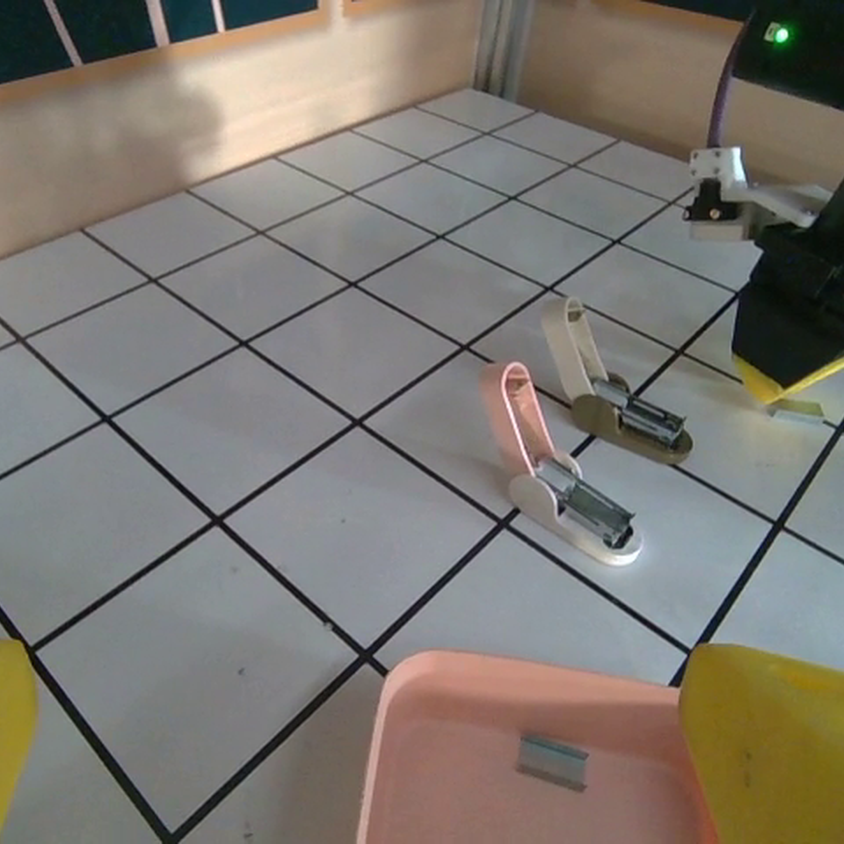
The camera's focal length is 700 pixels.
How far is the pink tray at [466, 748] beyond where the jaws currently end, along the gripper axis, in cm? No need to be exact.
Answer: 11
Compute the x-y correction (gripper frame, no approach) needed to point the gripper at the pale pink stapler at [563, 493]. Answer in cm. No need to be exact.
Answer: right by 10; down by 11
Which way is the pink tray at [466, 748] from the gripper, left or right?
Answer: right
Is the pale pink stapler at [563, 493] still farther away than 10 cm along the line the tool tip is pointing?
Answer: Yes
